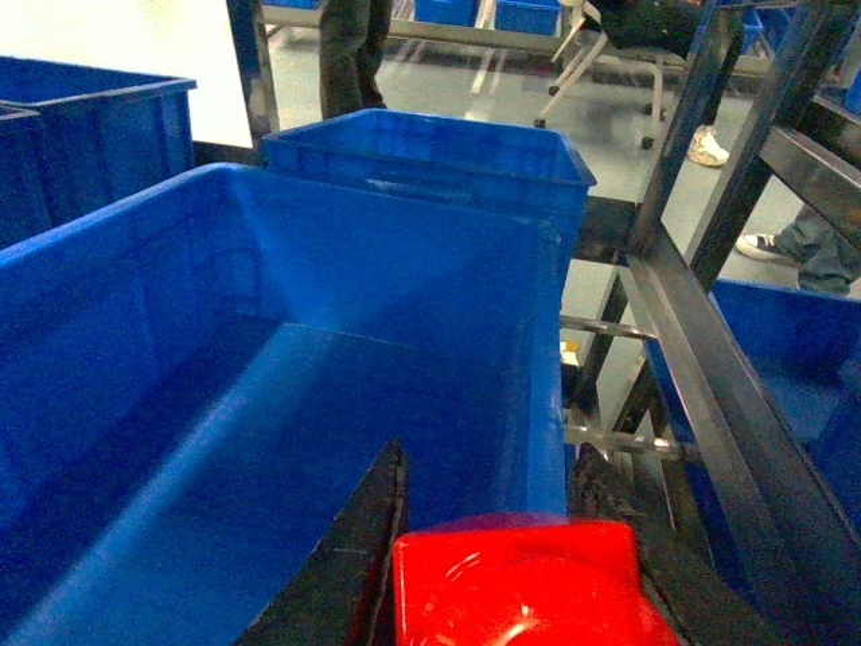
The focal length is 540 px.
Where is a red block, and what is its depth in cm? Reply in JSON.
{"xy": [517, 584], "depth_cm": 6.3}
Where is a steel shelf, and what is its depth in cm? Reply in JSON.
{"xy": [727, 392], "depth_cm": 53.6}
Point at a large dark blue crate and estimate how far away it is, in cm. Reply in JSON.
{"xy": [133, 310], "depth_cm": 41.0}
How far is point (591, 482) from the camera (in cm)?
8.3
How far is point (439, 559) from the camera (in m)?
0.068
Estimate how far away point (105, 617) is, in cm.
30.7
